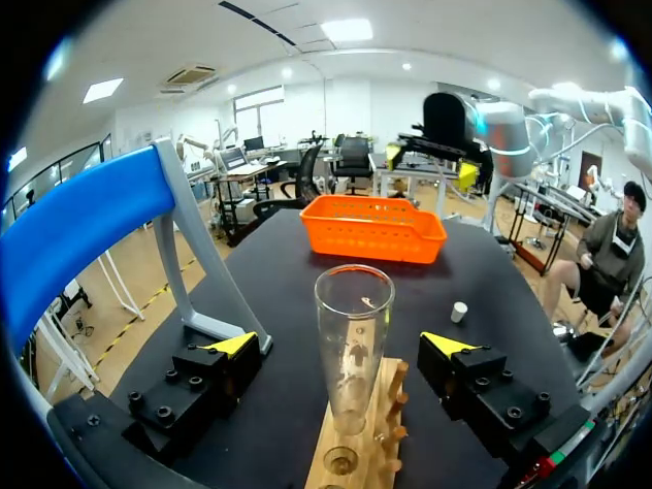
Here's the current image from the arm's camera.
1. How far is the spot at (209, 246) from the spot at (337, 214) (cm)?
39.5cm
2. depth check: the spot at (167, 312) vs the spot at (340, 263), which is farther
the spot at (167, 312)
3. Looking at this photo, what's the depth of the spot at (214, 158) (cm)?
226.1cm
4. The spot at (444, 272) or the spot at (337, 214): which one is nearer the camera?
the spot at (444, 272)
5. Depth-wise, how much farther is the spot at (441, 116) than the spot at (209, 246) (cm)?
5.1cm
